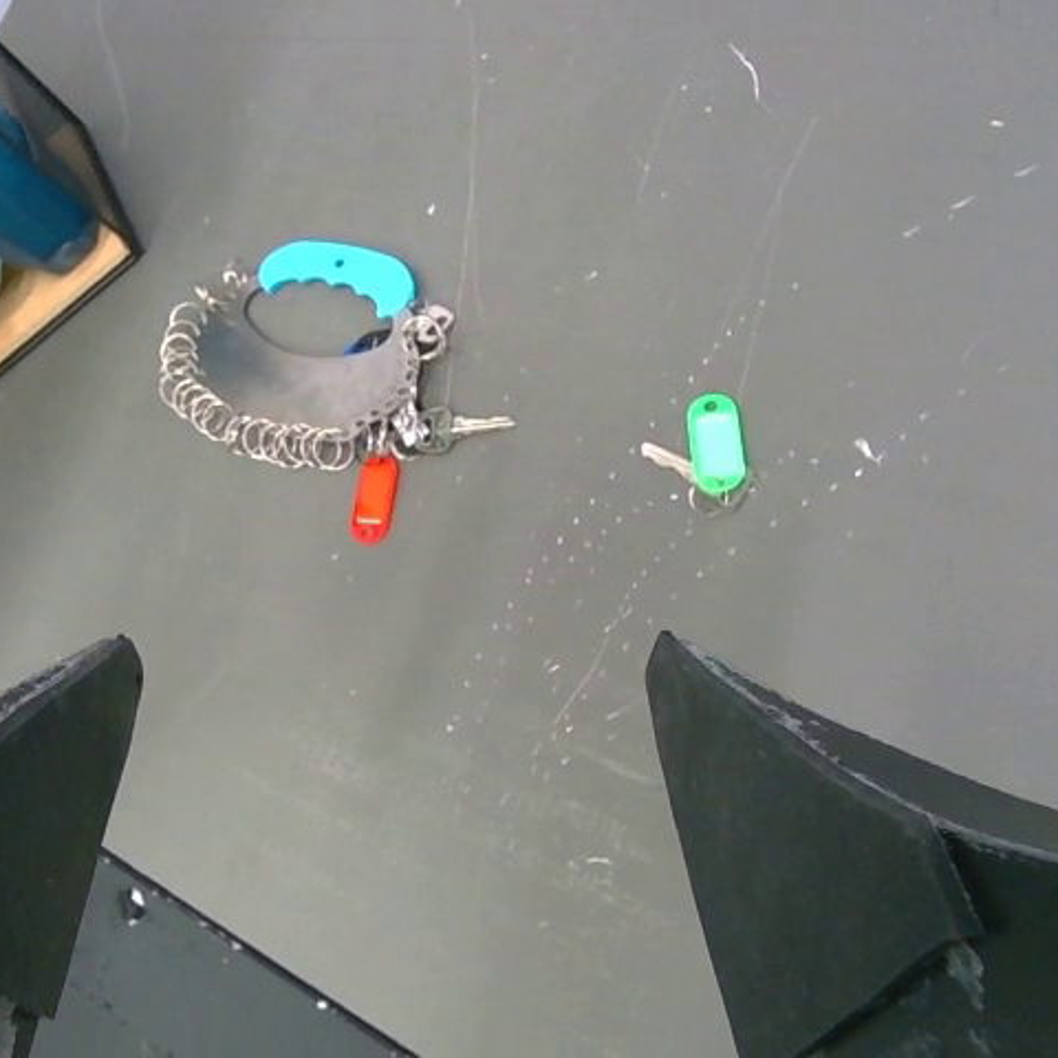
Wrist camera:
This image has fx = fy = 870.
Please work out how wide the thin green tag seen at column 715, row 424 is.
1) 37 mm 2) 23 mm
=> 2
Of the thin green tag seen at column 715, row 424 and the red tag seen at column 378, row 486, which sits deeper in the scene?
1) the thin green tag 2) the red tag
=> 2
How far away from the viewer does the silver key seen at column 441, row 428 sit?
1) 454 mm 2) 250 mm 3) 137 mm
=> 1
